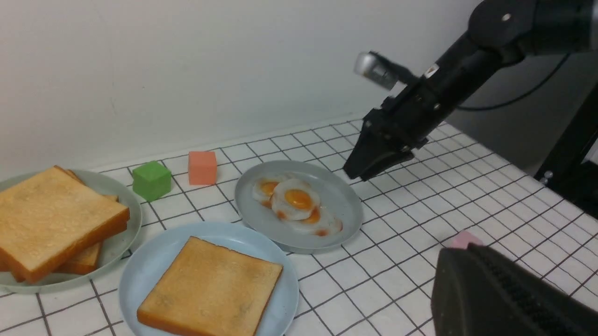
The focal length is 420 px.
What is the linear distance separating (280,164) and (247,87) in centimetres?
13.7

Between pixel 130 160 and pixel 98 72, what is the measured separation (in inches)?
5.89

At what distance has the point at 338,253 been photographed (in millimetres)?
590

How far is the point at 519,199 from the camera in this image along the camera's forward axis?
32.54 inches

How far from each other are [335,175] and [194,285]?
319 millimetres

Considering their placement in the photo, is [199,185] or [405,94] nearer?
[405,94]

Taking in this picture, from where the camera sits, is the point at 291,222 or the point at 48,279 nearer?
the point at 48,279

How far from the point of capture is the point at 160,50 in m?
0.567

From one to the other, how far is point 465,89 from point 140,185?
0.424m

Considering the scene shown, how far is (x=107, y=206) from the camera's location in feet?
1.583

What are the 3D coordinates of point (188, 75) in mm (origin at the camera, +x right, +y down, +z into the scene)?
(-165, -142, 613)

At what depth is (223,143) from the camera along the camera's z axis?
2.385ft

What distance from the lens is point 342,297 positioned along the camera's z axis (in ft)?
1.723

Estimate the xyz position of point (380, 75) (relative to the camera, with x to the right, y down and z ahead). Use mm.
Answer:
(90, -113, 485)

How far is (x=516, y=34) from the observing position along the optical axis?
1.391ft

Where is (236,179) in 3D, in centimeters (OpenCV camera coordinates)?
(-10.4, 1.1, 66.7)

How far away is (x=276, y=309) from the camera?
48.2 centimetres

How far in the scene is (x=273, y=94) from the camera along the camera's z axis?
73.1cm

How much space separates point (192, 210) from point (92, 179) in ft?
0.449

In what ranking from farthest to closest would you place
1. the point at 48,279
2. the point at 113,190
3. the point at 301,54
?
the point at 301,54, the point at 113,190, the point at 48,279

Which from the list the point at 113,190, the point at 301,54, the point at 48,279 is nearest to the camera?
the point at 48,279

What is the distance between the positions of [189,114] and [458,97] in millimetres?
392

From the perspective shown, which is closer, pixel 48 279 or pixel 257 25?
pixel 48 279
